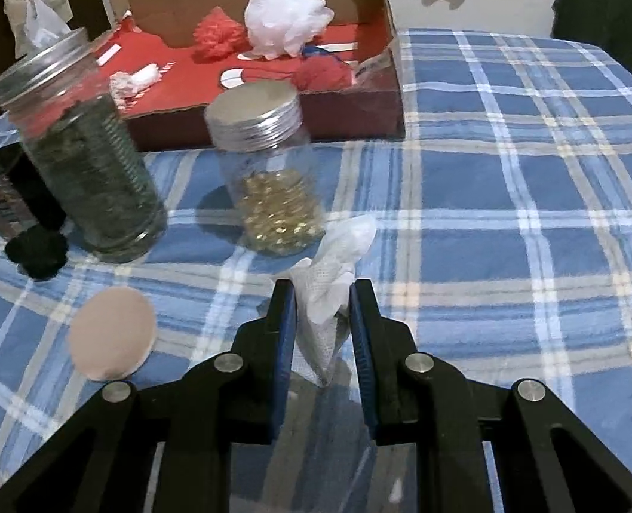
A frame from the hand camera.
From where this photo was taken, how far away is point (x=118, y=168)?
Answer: 169 mm or so.
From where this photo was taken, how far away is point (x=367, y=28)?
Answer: 368 mm or so.
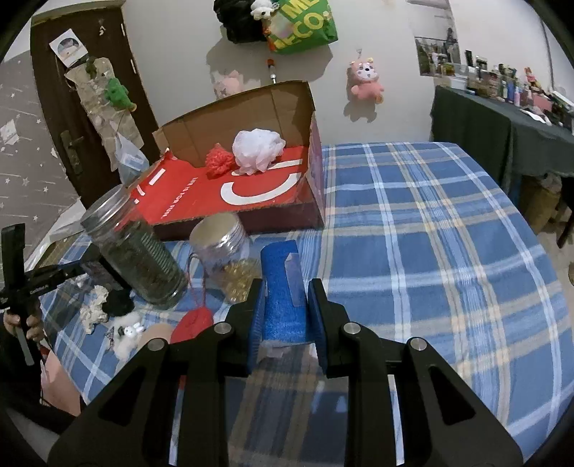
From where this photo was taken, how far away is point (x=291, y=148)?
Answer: 438 mm or so.
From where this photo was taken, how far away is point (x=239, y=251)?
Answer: 155 mm or so.
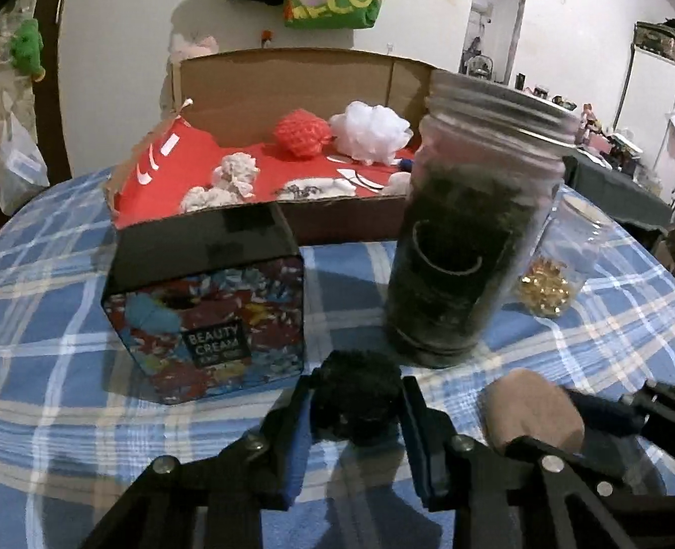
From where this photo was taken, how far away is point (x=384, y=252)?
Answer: 206 mm or so.
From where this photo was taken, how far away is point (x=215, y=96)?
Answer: 332 mm or so.
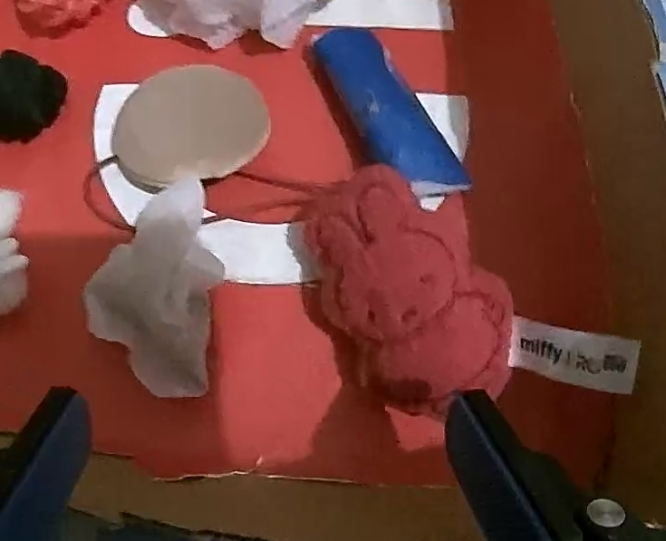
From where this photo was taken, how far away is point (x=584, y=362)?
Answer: 125 mm or so.
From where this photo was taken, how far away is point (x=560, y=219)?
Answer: 157 mm or so.
